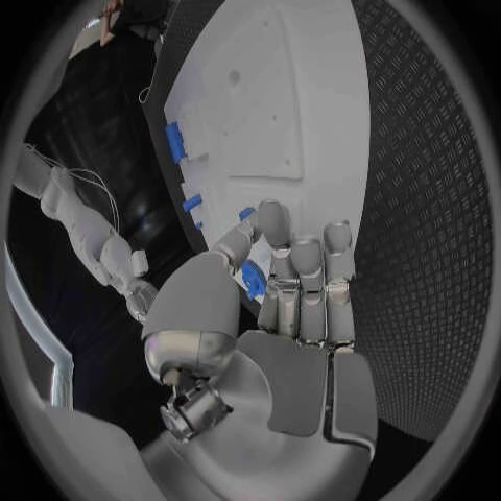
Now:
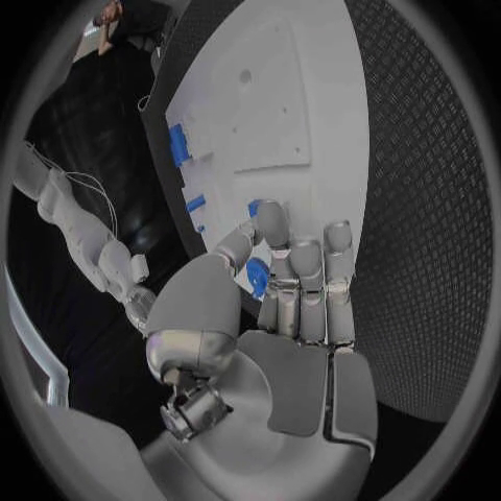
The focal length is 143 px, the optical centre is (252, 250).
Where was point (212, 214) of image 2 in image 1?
[210, 213]
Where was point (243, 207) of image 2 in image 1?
[237, 211]
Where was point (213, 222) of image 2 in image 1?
[212, 220]
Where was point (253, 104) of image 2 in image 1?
[243, 109]
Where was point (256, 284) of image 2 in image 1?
[250, 286]
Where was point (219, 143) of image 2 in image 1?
[214, 145]
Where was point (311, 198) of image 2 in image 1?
[303, 213]
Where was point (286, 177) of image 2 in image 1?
[278, 188]
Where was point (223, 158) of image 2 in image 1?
[218, 160]
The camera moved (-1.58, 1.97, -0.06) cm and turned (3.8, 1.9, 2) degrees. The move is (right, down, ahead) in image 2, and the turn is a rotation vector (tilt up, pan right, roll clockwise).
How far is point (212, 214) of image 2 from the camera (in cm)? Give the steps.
In image 1: (210, 213)
Lens distortion: too large to triangulate
Depth ≈ 27.5 cm
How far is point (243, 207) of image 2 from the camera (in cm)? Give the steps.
In image 1: (237, 211)
Lens distortion: too large to triangulate
Depth ≈ 20.1 cm
